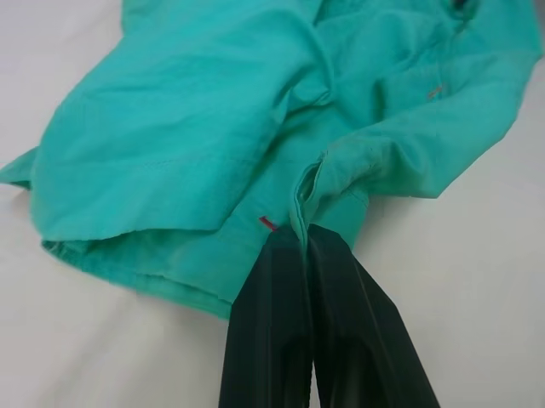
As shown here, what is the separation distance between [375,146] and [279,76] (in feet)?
0.220

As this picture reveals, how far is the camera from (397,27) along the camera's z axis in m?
0.186

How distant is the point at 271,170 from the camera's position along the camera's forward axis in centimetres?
14.6

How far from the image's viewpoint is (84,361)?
0.152 metres

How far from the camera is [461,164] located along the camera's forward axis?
0.131 metres

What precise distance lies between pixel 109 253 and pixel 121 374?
0.177ft

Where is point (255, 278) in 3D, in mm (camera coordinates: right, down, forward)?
(-4, 15, 69)

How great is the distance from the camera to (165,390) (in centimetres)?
14.1

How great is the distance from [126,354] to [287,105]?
134 mm

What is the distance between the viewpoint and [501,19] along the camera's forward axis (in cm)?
19.5

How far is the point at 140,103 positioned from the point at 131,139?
18mm

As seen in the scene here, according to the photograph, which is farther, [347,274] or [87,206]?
[87,206]

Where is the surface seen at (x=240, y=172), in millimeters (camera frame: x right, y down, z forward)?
(-13, -13, 134)

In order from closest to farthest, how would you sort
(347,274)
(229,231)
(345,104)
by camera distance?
(347,274), (229,231), (345,104)

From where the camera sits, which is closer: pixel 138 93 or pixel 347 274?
pixel 347 274

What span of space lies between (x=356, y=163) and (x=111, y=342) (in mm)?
136

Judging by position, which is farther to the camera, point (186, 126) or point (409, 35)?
point (409, 35)

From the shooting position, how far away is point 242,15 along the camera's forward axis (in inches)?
6.17

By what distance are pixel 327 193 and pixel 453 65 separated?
133 millimetres

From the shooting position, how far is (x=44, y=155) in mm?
144

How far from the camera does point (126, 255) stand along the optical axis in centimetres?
14.0

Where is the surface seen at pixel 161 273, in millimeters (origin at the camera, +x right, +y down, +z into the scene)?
(-43, 26, 128)

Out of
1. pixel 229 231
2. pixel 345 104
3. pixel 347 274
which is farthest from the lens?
pixel 345 104
